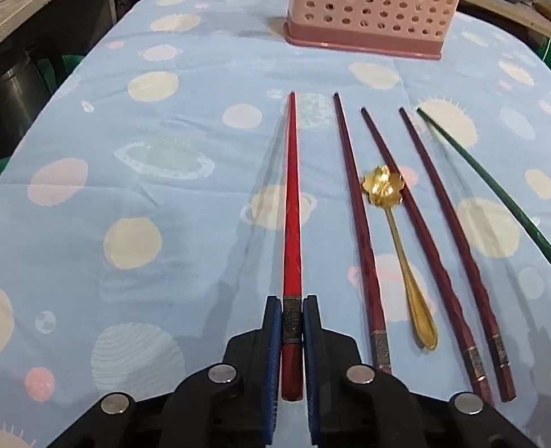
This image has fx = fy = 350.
Say the depth of the spot at [33, 199]. Report lengths in mm. Roughly is fine. Reply in plain English.
That's 196 millimeters.
distance from camera to the spot at [547, 398], in mm? Roughly is fine. Reply in plain English.
Maybe 141 millimeters.
What is the depth value of the spot at [34, 219], in mm? Roughly is fine. Reply in plain English.
188 millimeters.
How far from the camera would you say the spot at [382, 178] is, in mm? Roughly is fine. Reply in plain English.
I'd say 214 millimeters.
Give me the depth of the spot at [281, 139]. Report lengths in mm. Roughly is fine. Reply in plain English.
240 millimeters, roughly.
distance from camera to the spot at [541, 168], in mm? Roughly is fine. Reply in plain English.
The camera is 251 millimeters from the spot at [541, 168].
